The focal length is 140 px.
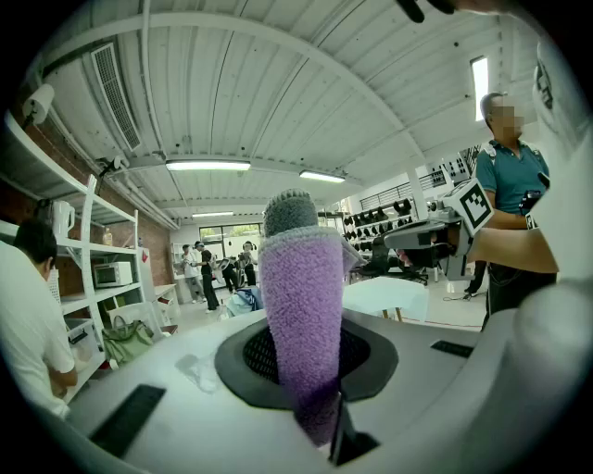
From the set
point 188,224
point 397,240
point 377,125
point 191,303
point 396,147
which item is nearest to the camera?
point 397,240

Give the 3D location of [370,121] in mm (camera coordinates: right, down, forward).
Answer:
(1118, -1835, 1702)

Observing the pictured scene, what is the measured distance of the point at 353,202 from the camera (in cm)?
577.0

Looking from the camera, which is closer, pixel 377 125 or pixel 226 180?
pixel 377 125

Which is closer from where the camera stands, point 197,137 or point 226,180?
point 197,137

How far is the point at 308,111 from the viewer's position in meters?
1.499

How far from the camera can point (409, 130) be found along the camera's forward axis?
173.0cm

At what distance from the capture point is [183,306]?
3.041m

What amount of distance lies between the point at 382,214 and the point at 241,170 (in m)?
3.517

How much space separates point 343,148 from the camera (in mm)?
2415

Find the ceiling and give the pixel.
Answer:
(278,74)

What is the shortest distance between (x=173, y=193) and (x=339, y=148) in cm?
393.6

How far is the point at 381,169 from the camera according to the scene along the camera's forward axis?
343.0 centimetres

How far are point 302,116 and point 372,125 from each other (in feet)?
3.874

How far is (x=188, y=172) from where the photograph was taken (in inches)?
85.16

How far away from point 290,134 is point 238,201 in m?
2.745

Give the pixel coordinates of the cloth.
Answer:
(302, 315)

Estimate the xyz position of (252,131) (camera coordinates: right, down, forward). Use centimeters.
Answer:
(-68.3, -154.1, 170.3)

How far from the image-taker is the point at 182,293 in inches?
136.83
